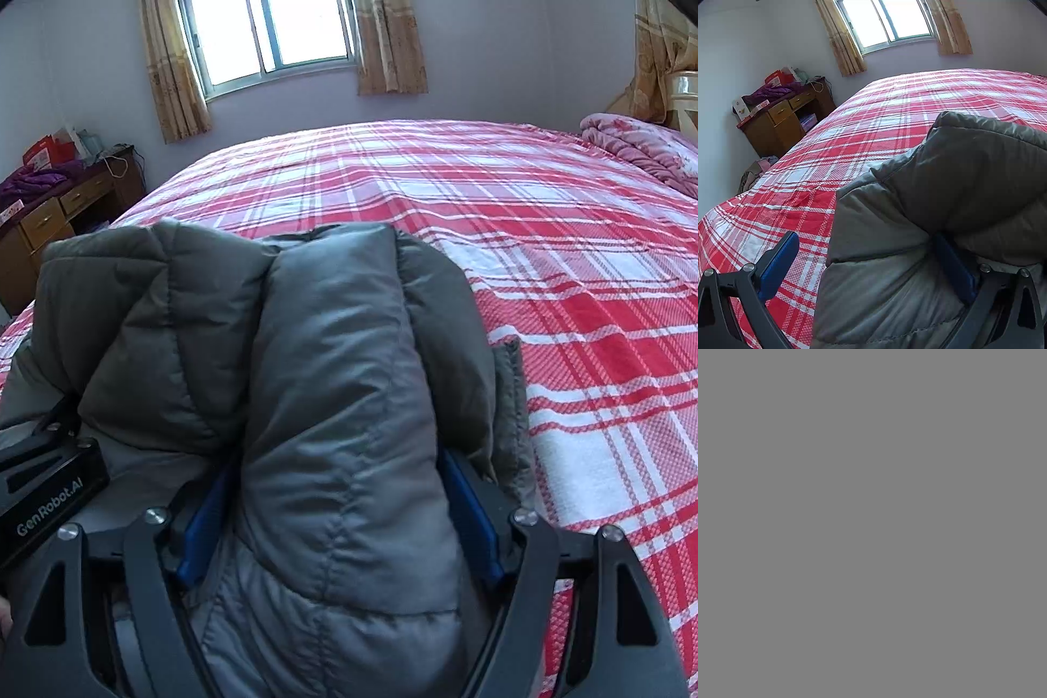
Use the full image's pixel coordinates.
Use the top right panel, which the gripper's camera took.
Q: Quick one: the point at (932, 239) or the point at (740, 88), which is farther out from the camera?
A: The point at (740, 88).
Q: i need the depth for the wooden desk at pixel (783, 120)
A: 1354 mm.
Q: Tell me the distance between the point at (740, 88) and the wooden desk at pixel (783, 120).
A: 866 mm.
